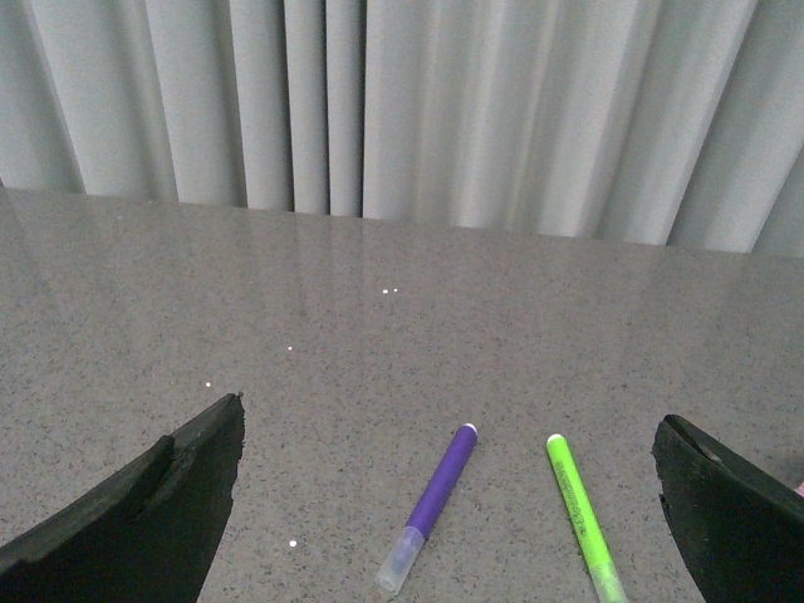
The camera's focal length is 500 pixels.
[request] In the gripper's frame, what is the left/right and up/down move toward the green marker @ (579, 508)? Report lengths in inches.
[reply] You'd move 4.2 in to the right and 8.0 in down.
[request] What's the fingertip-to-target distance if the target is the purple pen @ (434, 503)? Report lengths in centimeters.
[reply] That's about 24.2 cm.
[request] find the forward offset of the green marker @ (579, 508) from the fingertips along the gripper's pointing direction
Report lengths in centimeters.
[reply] It's 13.7 cm.
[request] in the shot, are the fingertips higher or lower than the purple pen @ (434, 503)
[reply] The fingertips are higher in the shot.
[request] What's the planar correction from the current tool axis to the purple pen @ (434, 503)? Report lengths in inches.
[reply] Aligning the claw with the purple pen @ (434, 503) in the gripper's frame takes 0.5 in to the right and 7.8 in down.
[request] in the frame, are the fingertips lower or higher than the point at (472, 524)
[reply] The fingertips are higher in the frame.
